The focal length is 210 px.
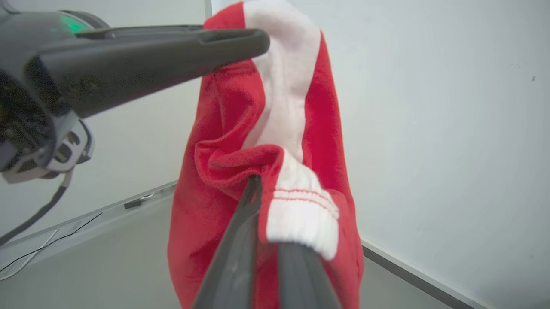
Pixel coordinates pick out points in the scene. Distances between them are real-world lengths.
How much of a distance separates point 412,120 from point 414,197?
0.197 metres

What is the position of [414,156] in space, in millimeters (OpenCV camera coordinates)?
(335, -31, 508)

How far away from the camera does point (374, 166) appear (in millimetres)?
587

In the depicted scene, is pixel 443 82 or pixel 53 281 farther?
pixel 53 281

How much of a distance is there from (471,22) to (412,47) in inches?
4.06

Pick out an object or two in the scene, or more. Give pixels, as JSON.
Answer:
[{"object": "white cuff", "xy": [297, 214]}]

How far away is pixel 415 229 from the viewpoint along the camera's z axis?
1.830ft

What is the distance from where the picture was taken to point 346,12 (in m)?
0.509

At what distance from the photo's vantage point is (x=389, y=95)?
0.504m

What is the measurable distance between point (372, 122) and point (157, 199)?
906 millimetres

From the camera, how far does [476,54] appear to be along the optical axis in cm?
37.7

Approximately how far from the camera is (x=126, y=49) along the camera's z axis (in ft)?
0.274

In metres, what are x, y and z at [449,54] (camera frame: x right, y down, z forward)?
(0.343, -0.231, 0.405)

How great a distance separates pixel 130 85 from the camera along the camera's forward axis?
9.0 centimetres

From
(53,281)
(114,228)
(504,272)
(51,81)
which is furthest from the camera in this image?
(114,228)

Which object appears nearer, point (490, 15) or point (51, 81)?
point (51, 81)

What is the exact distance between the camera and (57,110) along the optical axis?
0.079 metres

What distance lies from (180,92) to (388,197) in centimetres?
79.8
